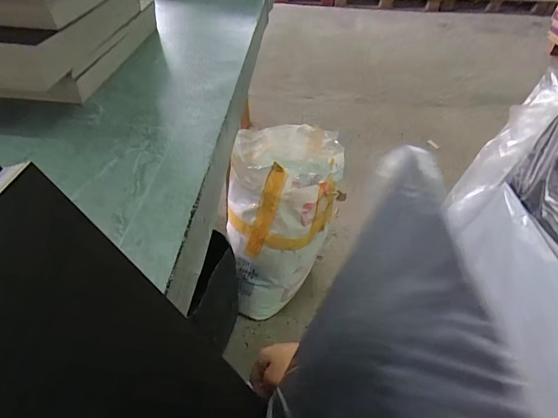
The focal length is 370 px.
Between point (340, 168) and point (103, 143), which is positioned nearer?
point (103, 143)

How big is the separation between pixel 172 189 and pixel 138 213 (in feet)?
0.170

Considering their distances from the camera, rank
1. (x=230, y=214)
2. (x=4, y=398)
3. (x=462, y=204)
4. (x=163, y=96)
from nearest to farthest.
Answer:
(x=462, y=204), (x=4, y=398), (x=163, y=96), (x=230, y=214)

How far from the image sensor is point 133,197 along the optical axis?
45.1cm

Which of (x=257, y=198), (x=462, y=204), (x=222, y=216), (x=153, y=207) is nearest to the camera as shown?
(x=462, y=204)

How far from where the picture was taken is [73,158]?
1.619 ft

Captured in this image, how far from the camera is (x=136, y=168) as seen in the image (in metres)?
0.487

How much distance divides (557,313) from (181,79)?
678 mm

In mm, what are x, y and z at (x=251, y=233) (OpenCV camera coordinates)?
(-81, 74, 1103)

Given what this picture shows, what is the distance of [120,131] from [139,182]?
0.452 feet

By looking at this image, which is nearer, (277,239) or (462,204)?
(462,204)

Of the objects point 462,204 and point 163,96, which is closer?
point 462,204

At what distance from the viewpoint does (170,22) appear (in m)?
0.924

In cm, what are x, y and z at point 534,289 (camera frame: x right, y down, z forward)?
(11.9, 3.7, 17.4)

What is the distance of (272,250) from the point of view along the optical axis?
1105 mm

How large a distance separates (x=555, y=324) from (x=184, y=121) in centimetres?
52.0

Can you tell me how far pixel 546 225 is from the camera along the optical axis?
17.5 cm

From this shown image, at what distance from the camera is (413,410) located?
0.989ft

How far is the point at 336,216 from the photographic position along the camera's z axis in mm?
1579

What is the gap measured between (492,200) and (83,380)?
36.9 cm

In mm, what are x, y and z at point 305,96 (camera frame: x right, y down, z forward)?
(176, -751, 2492)

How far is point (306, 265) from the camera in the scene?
1186 millimetres

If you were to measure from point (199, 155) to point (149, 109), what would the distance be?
0.534 feet
